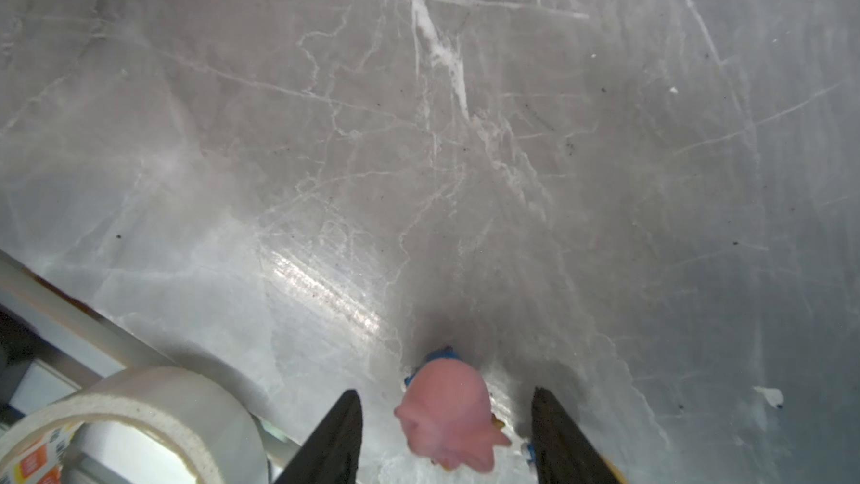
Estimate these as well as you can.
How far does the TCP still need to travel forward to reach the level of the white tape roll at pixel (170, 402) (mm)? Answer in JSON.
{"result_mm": 14}
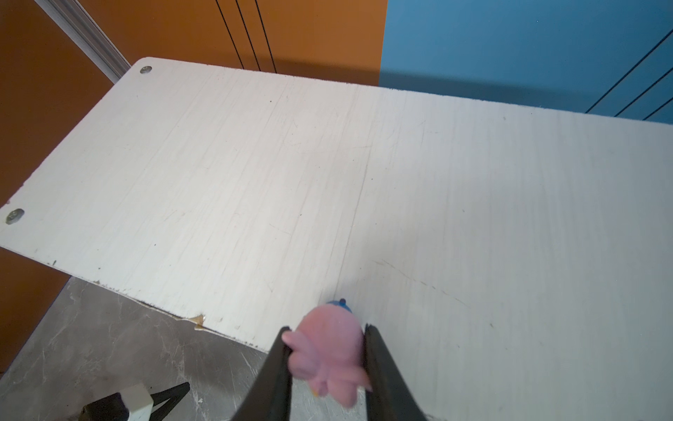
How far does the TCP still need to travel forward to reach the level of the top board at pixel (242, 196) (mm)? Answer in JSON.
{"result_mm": 89}
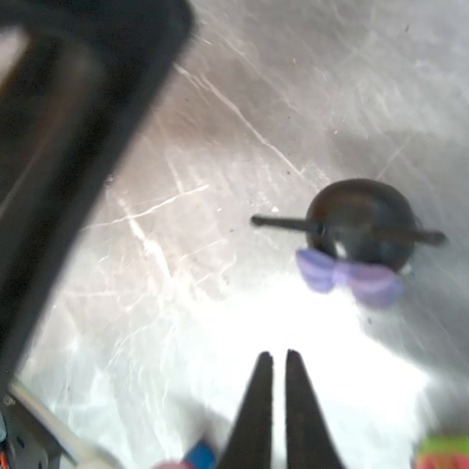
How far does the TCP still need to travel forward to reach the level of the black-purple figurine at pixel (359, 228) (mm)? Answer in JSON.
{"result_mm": 18}
